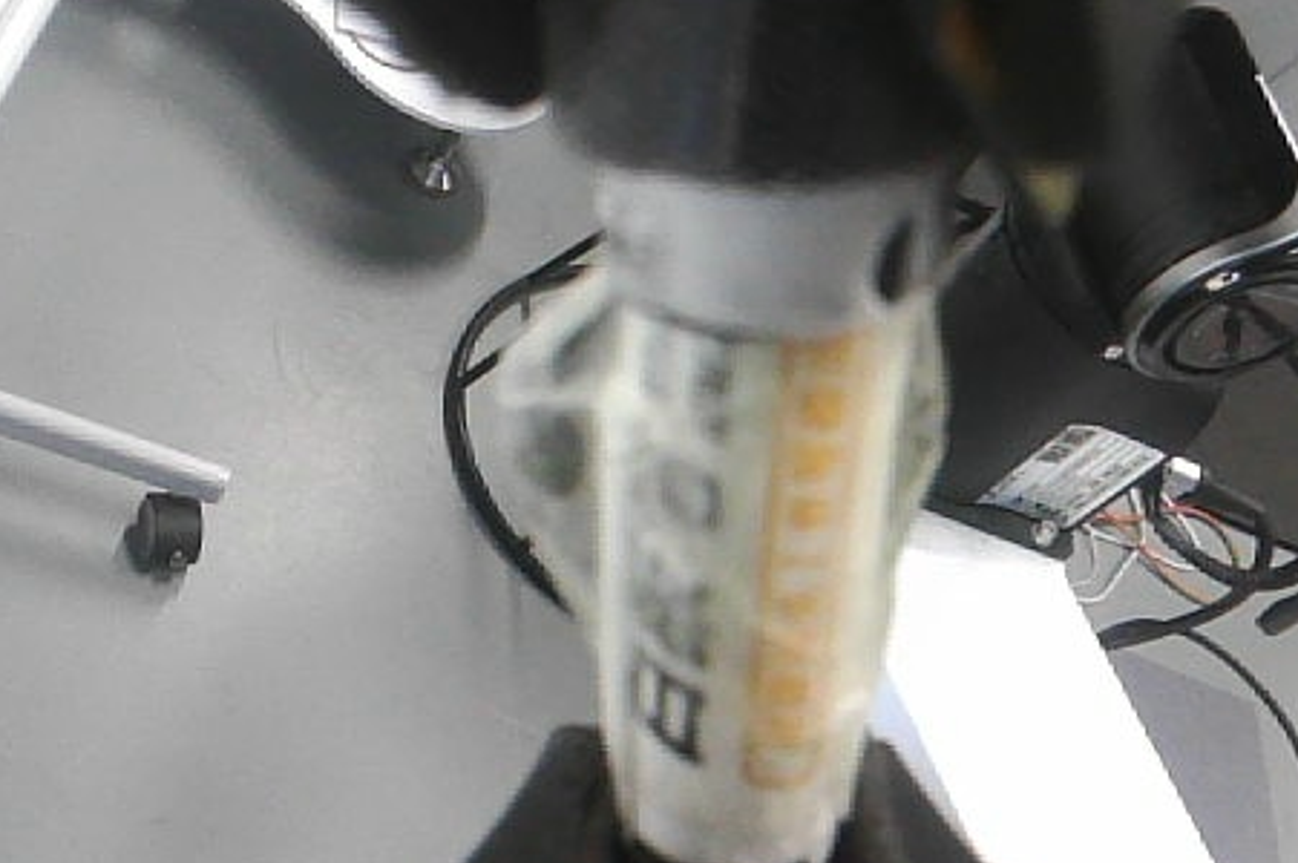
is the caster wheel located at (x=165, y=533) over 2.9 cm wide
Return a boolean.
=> true
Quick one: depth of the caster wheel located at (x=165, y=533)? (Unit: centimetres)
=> 109.4 cm
